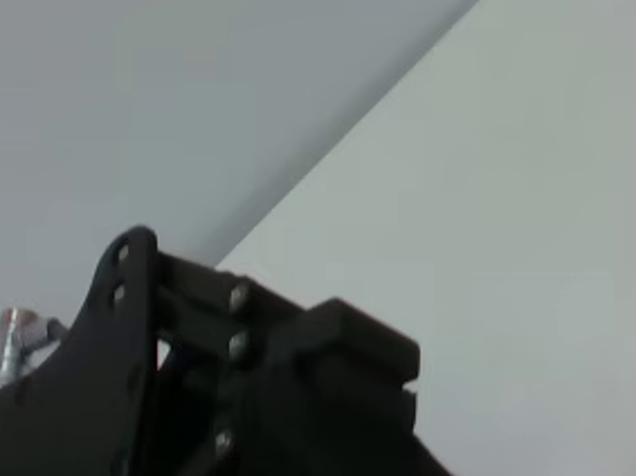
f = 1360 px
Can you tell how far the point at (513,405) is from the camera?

52.8 cm

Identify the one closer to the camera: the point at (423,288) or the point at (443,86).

the point at (423,288)

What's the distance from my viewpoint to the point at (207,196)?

73.5 cm

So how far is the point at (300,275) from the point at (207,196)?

9.0 cm

